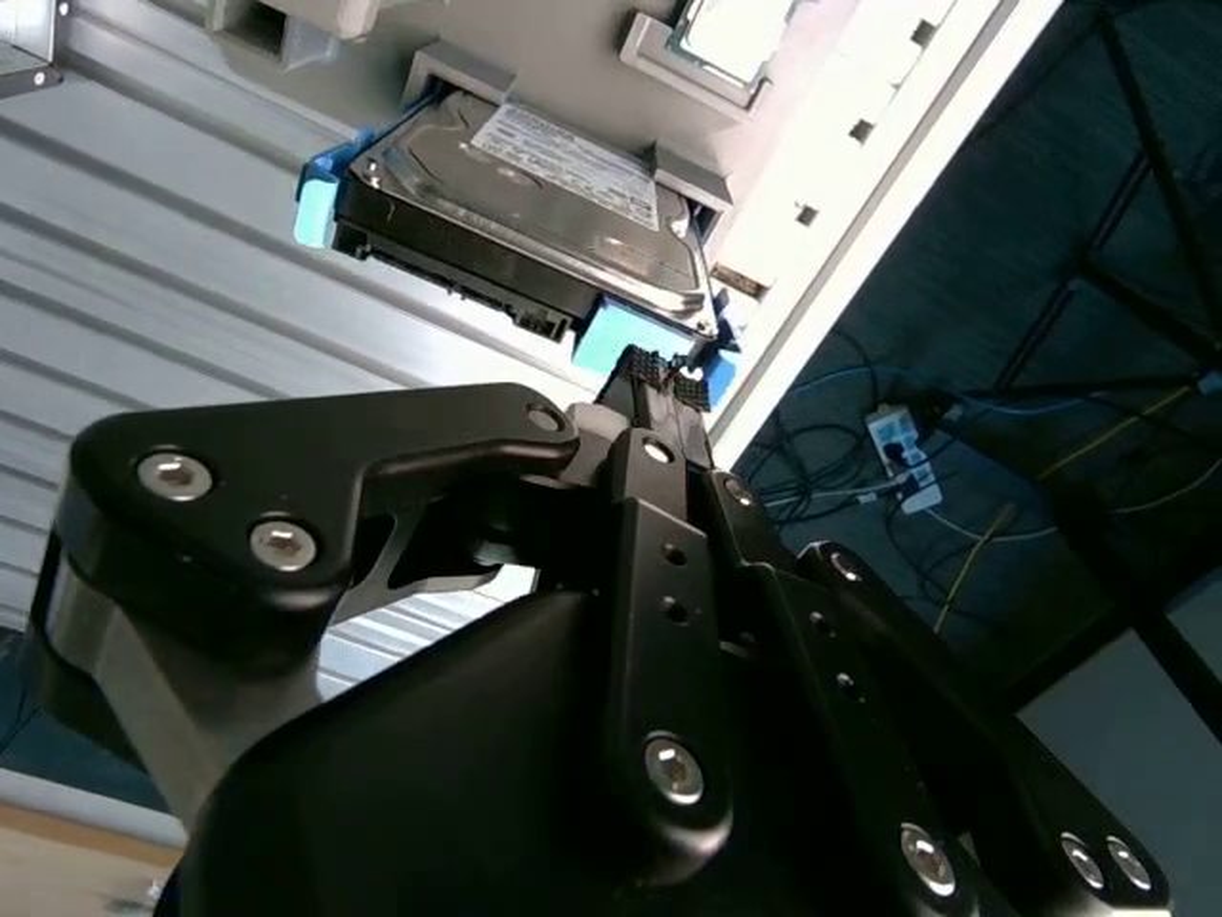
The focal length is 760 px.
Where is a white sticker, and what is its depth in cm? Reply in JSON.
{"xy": [516, 134], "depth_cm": 24.8}
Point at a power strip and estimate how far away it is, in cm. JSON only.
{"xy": [892, 428], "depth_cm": 129.7}
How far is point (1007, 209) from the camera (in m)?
1.11
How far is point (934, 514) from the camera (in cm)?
142.1
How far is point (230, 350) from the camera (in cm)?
37.3
